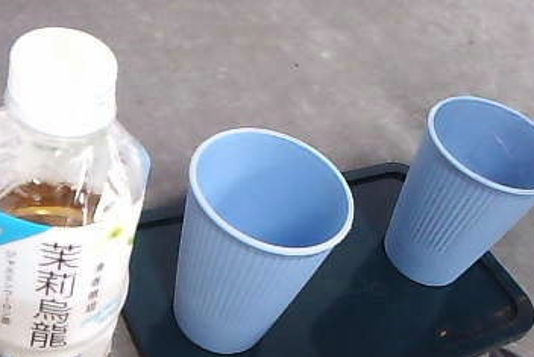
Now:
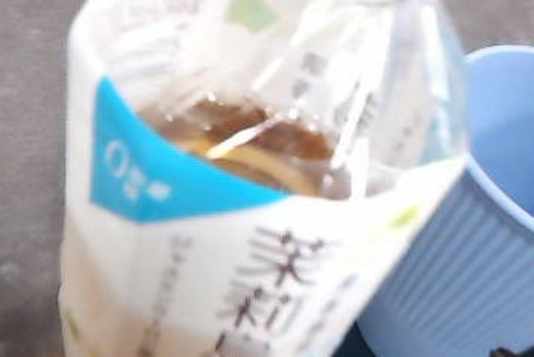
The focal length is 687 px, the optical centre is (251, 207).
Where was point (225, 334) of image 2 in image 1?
[42, 301]
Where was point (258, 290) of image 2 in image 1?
[51, 273]
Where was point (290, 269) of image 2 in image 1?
[62, 260]
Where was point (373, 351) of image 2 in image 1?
[187, 336]
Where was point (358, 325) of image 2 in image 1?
[174, 317]
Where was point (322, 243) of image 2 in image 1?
[71, 247]
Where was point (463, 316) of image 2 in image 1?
[225, 299]
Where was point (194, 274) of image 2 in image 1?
[19, 268]
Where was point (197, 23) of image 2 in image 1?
[7, 161]
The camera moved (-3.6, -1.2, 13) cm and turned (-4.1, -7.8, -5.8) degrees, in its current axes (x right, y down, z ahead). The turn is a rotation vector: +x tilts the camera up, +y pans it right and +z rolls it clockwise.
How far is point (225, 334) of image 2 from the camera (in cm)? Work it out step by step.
In image 1: (42, 301)
Lens distortion: small
Without the rotation = (42, 301) rotated by (4.1, 7.8, 5.8) degrees = (136, 233)
Shift in y = 233 - 334 = -101 px
Pixels from centre = 233 - 207 = 26 px
Depth = (focal length × move down - pixels from centre × move ahead) / shift = (687 × (-1.2) - 26 × 13) / (-101) = (-824.4 - 338) / (-101) = -1162.4 / (-101) = 11.5 cm
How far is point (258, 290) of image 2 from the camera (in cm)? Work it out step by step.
In image 1: (51, 273)
Lens distortion: small
Without the rotation = (51, 273) rotated by (4.1, 7.8, 5.8) degrees = (147, 207)
Shift in x = 147 - 258 = -111 px
Pixels from centre = 147 - 251 = -104 px
Depth = (focal length × move right - pixels from centre × move ahead) / shift = (687 × (-3.6) - (-104) × 13) / (-111) = (-2473.2 - (-1352)) / (-111) = -1121.2 / (-111) = 10.1 cm
